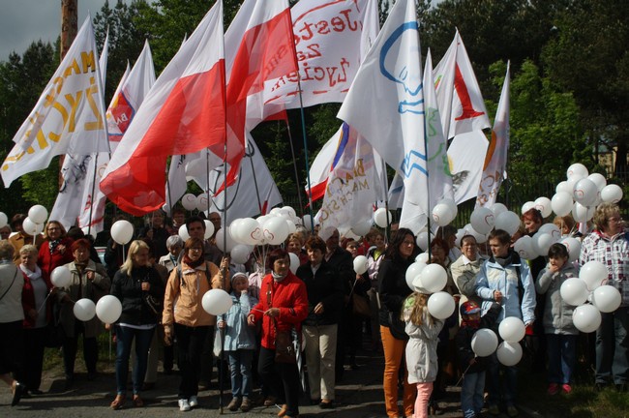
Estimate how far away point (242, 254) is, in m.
8.82
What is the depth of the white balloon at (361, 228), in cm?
1057.8
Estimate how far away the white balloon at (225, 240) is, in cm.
914.8
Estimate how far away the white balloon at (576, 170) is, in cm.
1073.4
